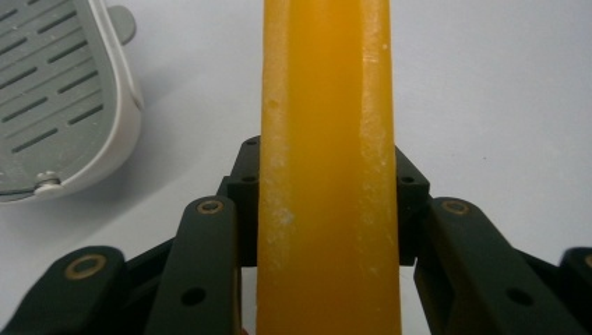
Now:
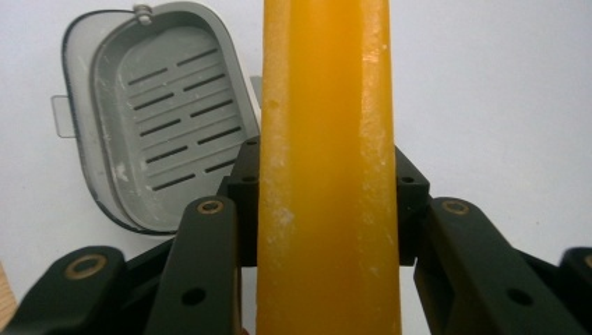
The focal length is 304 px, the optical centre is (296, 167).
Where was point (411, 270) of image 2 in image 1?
hidden
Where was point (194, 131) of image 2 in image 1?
[53, 79]
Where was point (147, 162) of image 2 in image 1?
[3, 121]
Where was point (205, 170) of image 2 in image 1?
[69, 123]
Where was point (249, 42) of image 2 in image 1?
out of view
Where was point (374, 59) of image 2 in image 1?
moved
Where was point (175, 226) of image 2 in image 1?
[27, 188]
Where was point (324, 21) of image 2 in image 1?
moved
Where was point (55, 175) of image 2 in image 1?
out of view
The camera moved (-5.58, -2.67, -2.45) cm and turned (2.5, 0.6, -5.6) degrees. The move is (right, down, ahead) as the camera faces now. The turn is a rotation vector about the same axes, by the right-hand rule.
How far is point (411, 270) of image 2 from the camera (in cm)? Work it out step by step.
In image 1: hidden, so can't triangulate
Depth ~ 20.2 cm
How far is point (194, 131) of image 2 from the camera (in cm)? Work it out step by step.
In image 1: (53, 79)
Lens distortion: small
Corrected for the turn = (53, 79) rotated by (-2.5, -0.6, 5.6) degrees = (60, 69)
Parallax in x = 60 - 194 = -134 px
Pixels from centre = 60 - 296 = -236 px
Depth = (focal length * move right - pixels from centre * move ahead) / parallax = (304 * (-5.58) - (-236) * (-2.45)) / (-134) = (-1696.32 - 578.2) / (-134) = -2274.52 / (-134) = 17.0 cm
